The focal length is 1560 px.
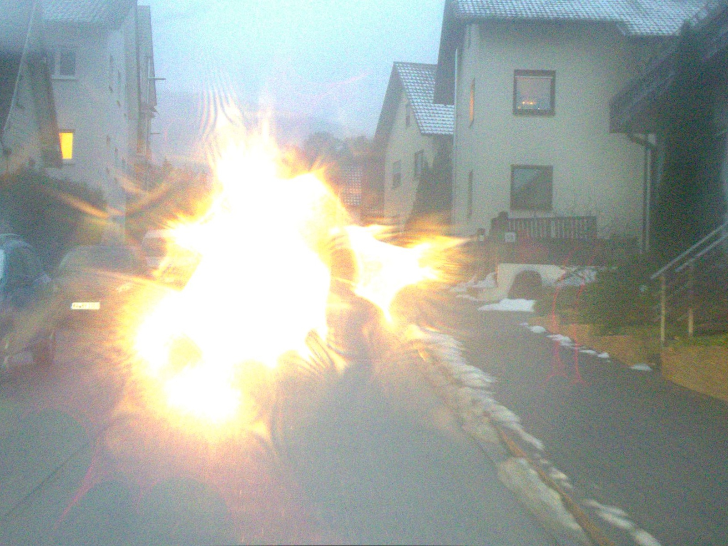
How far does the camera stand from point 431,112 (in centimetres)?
7485

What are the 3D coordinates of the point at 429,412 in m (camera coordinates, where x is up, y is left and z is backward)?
(-1.27, -0.60, -14.24)

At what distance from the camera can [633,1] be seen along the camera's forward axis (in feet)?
155

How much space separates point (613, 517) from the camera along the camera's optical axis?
27.4 feet

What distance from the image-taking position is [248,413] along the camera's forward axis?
45.6ft

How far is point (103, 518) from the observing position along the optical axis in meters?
8.70

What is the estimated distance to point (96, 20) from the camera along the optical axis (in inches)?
2135

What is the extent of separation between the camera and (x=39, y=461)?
35.6 ft

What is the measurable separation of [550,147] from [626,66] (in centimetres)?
324

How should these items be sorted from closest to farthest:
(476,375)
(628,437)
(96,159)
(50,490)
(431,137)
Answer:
(50,490)
(628,437)
(476,375)
(96,159)
(431,137)

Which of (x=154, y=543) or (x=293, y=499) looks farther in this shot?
(x=293, y=499)

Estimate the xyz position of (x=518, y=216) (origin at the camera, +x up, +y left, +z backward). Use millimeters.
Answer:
(1322, -3653, -36798)

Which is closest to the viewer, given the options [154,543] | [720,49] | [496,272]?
[154,543]

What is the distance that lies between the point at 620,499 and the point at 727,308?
7.04 m

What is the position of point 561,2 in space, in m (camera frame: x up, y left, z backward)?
(8.03, -5.91, -46.69)

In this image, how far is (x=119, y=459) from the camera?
1088cm

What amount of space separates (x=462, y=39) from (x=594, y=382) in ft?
121

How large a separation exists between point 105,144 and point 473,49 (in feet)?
43.1

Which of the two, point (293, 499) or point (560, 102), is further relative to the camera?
point (560, 102)

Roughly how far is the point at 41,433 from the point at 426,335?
12013 millimetres

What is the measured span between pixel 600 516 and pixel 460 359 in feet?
34.8

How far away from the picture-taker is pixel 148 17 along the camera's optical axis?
200 ft

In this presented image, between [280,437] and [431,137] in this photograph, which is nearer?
[280,437]
